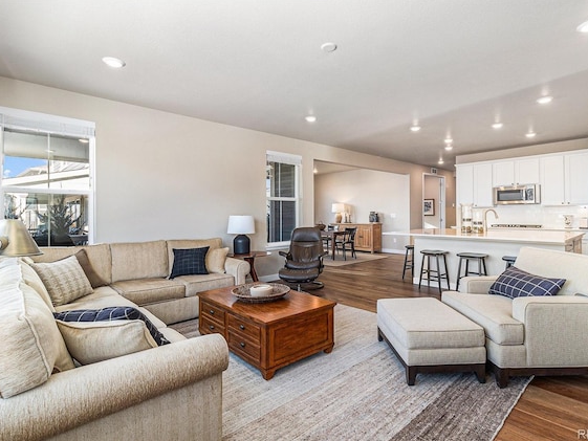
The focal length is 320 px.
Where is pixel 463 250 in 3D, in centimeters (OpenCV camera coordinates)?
(264, 47, 478)

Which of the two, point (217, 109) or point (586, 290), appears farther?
point (217, 109)

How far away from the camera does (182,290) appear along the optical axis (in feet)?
12.1

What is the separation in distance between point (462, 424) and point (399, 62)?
2911 millimetres

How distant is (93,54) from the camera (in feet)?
9.68

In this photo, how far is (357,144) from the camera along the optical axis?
643 centimetres

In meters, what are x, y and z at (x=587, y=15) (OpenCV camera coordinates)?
(2.12, -1.48, 2.18)

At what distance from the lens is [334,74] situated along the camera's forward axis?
3.24m

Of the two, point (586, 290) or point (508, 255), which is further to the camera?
point (508, 255)

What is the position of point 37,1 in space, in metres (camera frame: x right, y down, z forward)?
(-1.74, -1.49, 2.25)

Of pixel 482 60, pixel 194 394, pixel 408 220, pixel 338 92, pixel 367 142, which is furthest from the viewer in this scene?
pixel 408 220

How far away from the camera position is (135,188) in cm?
433

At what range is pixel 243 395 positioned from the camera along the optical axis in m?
2.20

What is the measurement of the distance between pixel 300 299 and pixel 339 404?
106 cm

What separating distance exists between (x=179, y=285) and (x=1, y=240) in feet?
8.06

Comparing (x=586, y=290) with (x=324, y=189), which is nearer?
(x=586, y=290)

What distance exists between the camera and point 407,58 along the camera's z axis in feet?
9.36

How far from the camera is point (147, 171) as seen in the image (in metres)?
4.41

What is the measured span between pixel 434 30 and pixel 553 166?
17.9ft

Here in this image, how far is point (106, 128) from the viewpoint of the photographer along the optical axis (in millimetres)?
4110

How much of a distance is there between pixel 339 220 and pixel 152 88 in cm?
769

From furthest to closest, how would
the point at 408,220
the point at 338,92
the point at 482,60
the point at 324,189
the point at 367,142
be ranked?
the point at 324,189, the point at 408,220, the point at 367,142, the point at 338,92, the point at 482,60

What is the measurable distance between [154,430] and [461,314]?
2287mm
